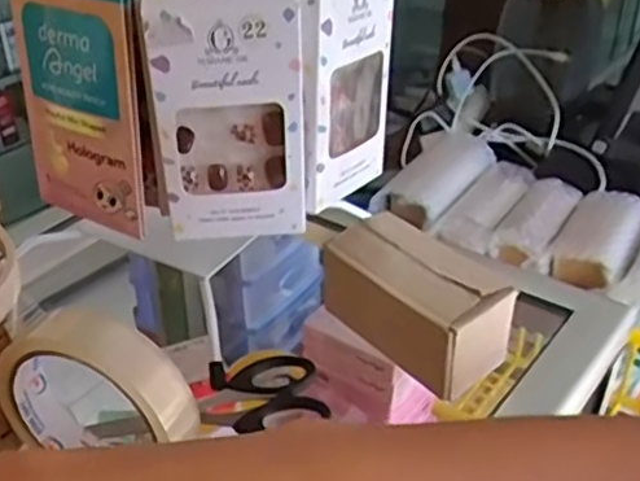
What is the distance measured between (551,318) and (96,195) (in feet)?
0.931

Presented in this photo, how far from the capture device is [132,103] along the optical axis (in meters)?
0.364

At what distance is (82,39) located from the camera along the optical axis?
0.355 m

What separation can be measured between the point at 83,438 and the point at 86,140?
0.489ft

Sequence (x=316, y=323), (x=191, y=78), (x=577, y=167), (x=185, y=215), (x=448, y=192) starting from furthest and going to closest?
(x=577, y=167), (x=448, y=192), (x=316, y=323), (x=185, y=215), (x=191, y=78)

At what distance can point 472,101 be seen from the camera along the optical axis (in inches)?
47.98

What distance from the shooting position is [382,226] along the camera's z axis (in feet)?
1.507

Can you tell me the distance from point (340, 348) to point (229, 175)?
0.630 ft

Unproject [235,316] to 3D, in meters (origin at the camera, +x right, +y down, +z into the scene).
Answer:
(-0.082, 0.073, 0.741)

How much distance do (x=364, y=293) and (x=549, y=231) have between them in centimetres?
41.0

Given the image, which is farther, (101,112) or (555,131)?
(555,131)

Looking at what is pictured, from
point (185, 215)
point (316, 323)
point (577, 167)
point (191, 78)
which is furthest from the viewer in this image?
point (577, 167)

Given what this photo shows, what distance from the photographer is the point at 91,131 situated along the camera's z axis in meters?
0.379

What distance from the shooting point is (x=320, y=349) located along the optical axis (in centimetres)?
54.9

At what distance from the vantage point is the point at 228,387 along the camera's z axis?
41.9cm

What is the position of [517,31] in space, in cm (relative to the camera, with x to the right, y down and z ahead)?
(29.0, -30.8, 120.2)

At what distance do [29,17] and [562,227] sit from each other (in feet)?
1.879

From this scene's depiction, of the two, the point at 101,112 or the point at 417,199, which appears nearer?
the point at 101,112

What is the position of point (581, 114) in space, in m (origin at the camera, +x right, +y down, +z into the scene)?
(0.373, -0.179, 1.170)

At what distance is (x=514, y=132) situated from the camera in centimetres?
112.7

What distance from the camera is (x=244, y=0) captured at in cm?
33.8

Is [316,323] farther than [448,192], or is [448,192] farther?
[448,192]

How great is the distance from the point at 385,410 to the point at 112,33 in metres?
0.320
